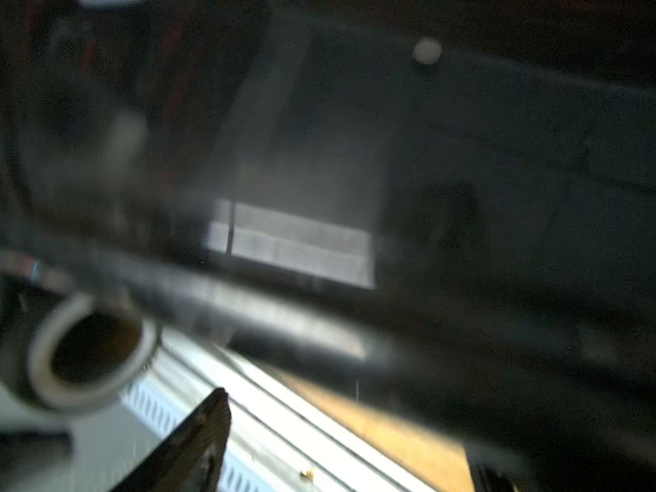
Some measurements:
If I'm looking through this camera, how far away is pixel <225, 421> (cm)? 10.1 cm
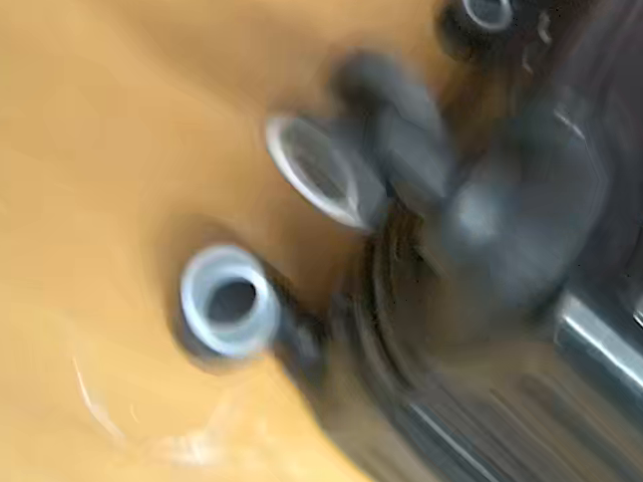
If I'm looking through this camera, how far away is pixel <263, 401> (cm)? 40.0 cm
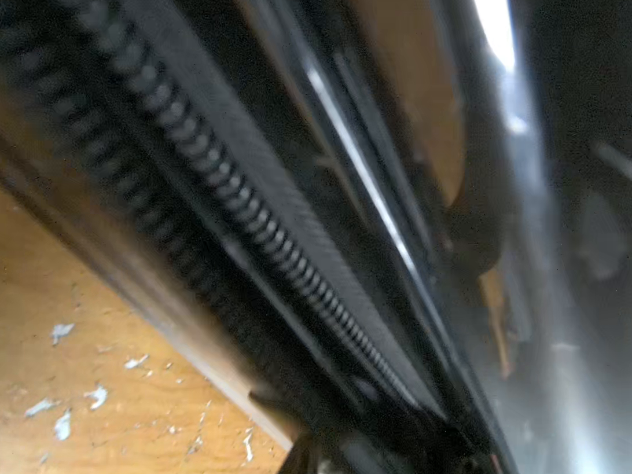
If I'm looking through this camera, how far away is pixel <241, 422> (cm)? 19.0 cm
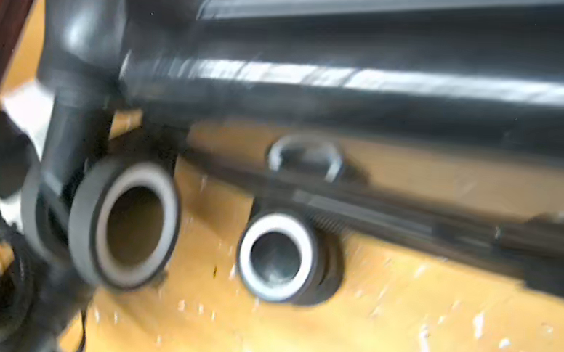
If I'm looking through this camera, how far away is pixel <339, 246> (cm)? 33.6 cm
